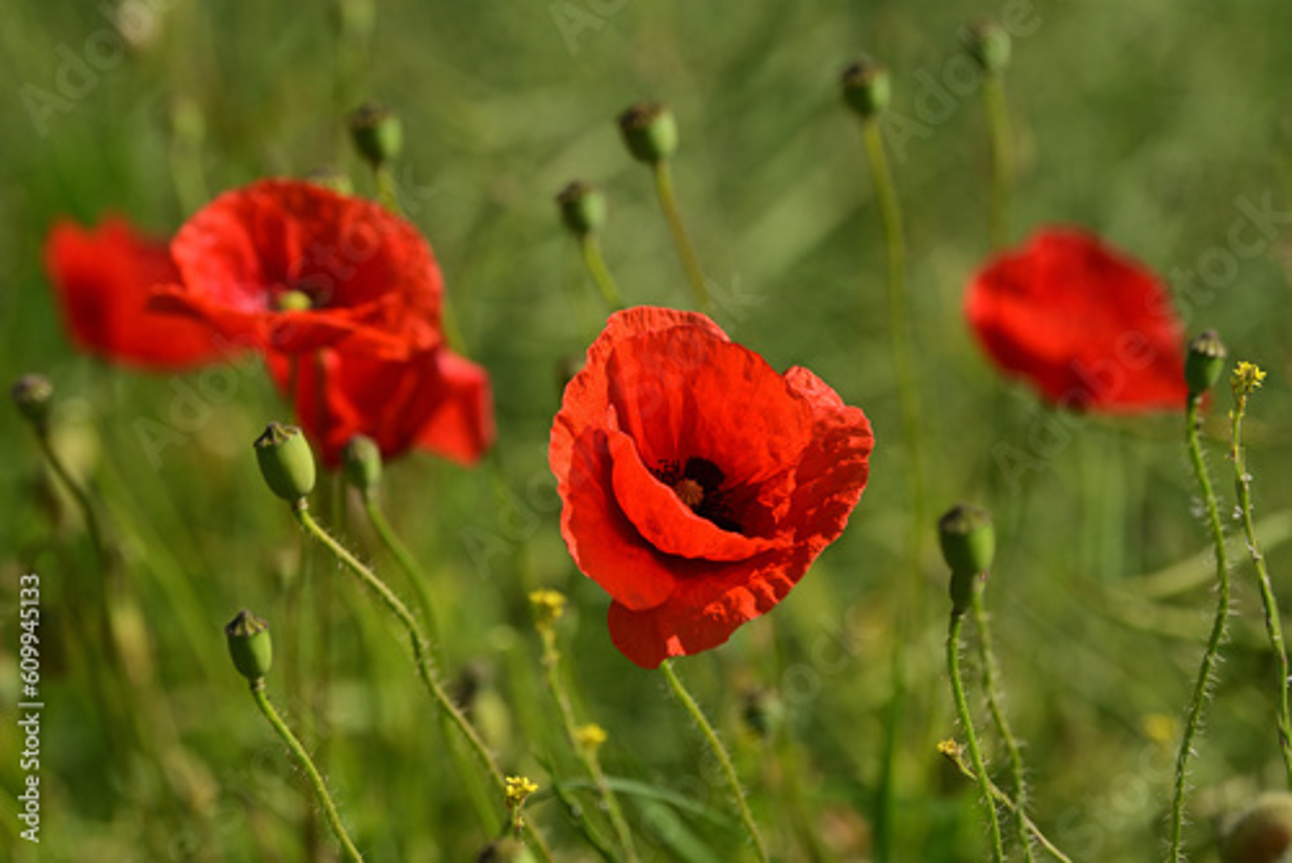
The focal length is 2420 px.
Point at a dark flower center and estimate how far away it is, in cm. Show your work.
Location: (698, 489)
Edges: (665, 461), (740, 530)
Span in pixels = √((740 - 665)² + (530 - 461)²) = 102 px
True span ≈ 2.1 cm
Distance from the camera = focal length × true span / span in pixels = 2420 × 2.1 / 102 = 49.8 cm
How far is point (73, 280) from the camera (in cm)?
68.1
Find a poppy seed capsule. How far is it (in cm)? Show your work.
Location: (965, 549)
Edges: (962, 611), (967, 505)
Span in pixels = √((967 - 962)² + (611 - 505)²) = 106 px
True span ≈ 1.9 cm
Distance from the camera = focal length × true span / span in pixels = 2420 × 1.9 / 106 = 43.4 cm
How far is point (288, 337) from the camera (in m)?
0.52
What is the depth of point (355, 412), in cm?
57.0
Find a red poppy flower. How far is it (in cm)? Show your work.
Location: (698, 479)
Edges: (696, 316), (698, 649)
Span in pixels = √((698 - 696)² + (649 - 316)²) = 333 px
True span ≈ 6.3 cm
Distance from the camera = focal length × true span / span in pixels = 2420 × 6.3 / 333 = 45.8 cm
